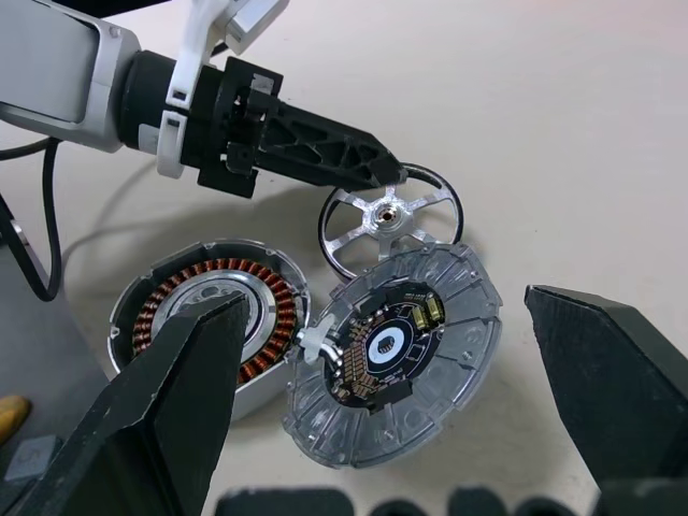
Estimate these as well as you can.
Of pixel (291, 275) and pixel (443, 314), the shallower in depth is pixel (443, 314).
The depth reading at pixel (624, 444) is 70 millimeters.
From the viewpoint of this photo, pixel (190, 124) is 194 millimeters away.
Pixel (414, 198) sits 269 millimeters from the camera.
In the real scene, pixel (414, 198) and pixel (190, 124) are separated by 140 millimeters, point to point.
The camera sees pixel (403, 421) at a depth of 122 millimeters.
